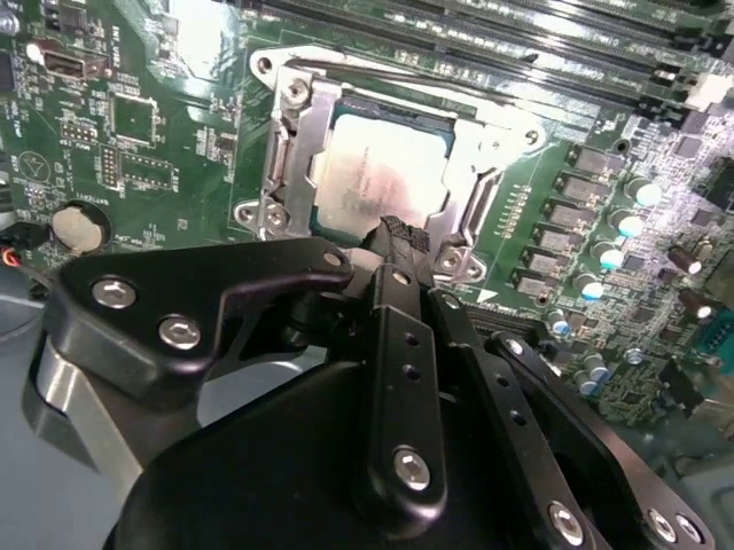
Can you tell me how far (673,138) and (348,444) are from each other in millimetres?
155

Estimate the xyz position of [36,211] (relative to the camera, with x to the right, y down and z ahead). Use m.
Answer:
(-0.135, -0.025, 0.185)

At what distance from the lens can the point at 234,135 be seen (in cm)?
16.4

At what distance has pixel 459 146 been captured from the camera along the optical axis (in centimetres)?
15.5

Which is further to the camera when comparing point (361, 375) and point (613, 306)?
point (613, 306)

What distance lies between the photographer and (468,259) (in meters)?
0.178

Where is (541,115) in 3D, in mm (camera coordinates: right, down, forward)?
(60, -53, 153)

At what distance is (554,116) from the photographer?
0.504ft

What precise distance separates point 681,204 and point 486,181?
7.4cm

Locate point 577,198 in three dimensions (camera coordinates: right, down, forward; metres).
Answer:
(0.076, -0.026, 0.161)

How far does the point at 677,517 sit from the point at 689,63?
0.413 ft

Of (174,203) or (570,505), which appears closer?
(570,505)

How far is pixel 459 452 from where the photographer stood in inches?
3.10

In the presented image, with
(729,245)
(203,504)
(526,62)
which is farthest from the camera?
(729,245)

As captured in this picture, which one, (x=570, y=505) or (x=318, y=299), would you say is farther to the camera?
(x=318, y=299)

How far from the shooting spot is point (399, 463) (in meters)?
0.062

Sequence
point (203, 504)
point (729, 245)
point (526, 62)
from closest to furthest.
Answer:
1. point (203, 504)
2. point (526, 62)
3. point (729, 245)

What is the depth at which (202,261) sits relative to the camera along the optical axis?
0.284ft

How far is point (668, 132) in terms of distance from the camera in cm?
15.4

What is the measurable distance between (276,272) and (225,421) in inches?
1.44

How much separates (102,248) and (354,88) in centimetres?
12.5

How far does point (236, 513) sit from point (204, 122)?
0.470 feet

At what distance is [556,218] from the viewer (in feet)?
0.539
